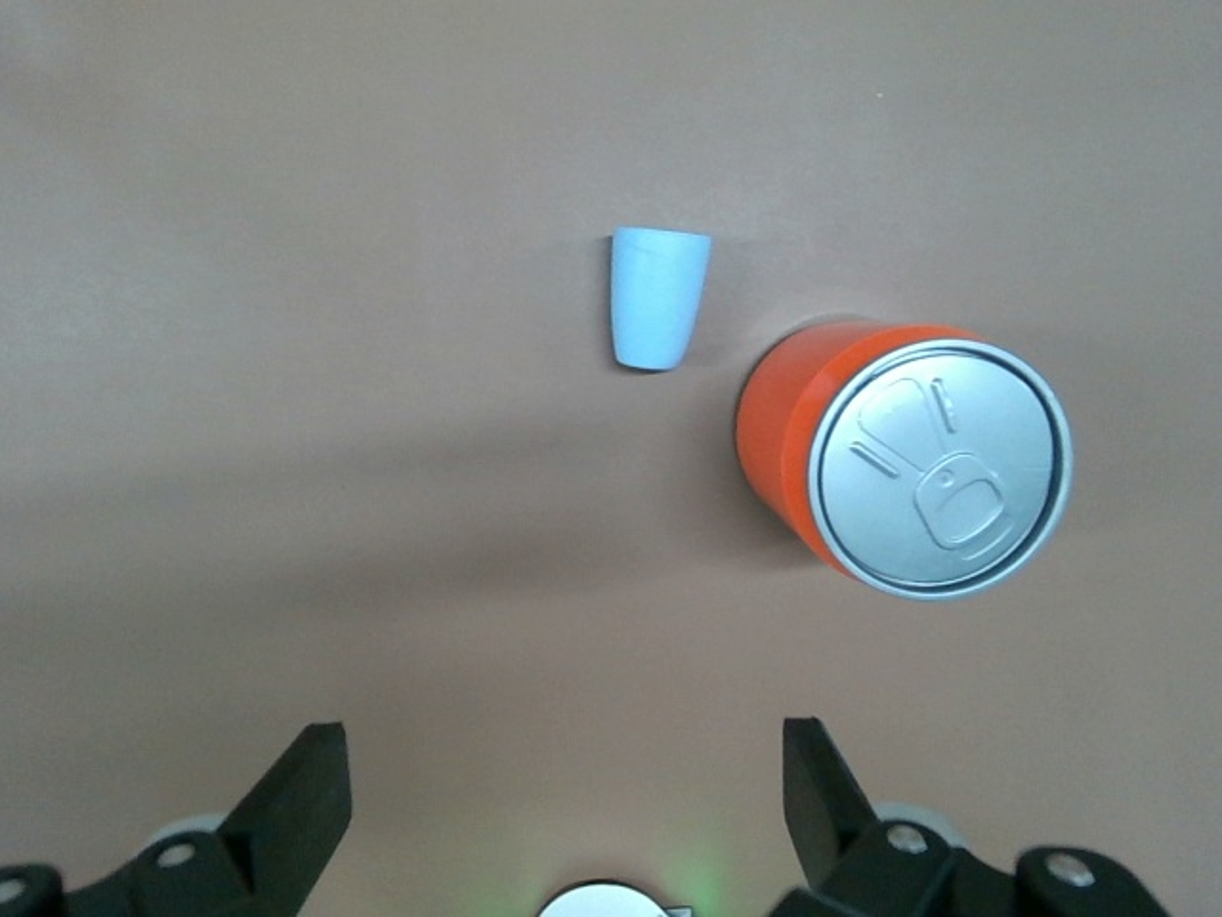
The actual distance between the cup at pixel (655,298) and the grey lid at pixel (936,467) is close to 24.3 centimeters.
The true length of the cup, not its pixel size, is 11.3 centimeters.
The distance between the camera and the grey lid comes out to 45.1 centimeters.
